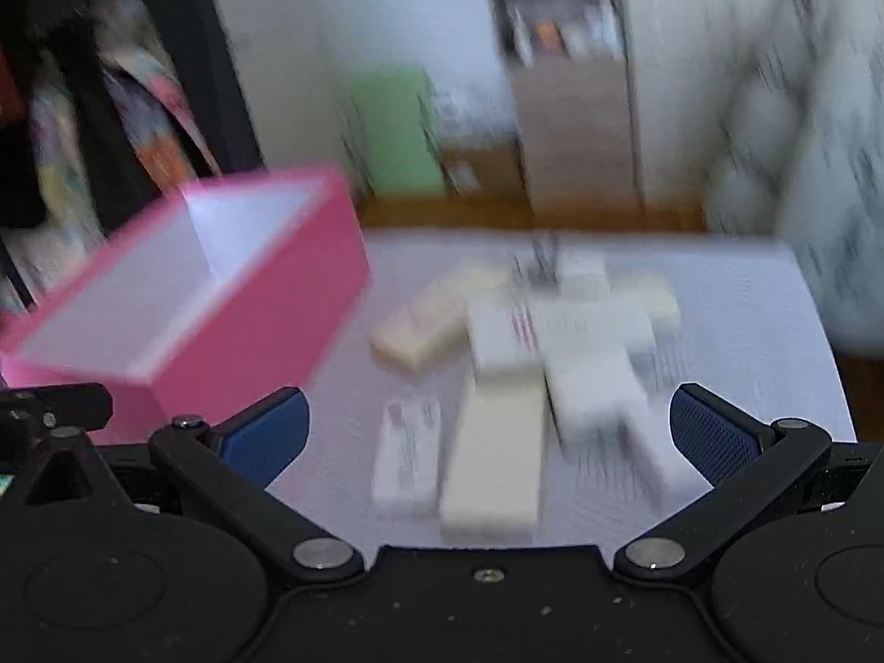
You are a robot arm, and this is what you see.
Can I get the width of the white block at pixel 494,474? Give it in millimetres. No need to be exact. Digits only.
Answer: 52
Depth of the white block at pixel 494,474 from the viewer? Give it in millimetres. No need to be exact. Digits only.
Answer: 291
